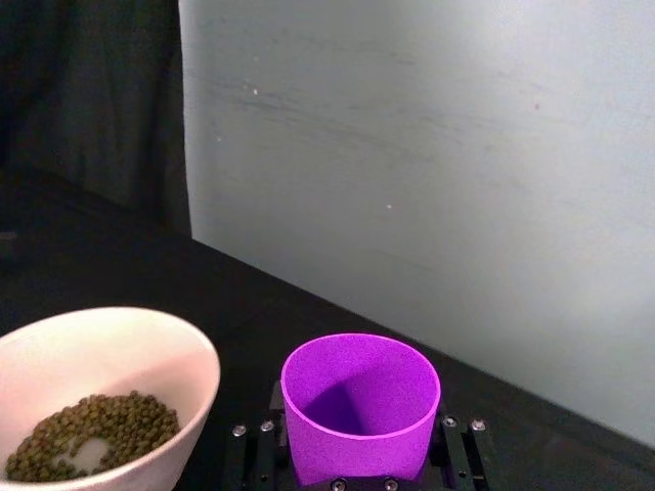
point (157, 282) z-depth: 45.4 cm
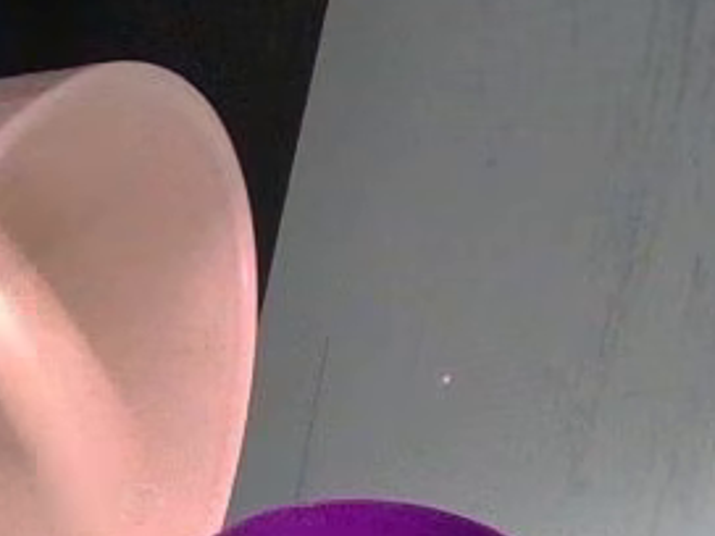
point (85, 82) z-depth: 14.9 cm
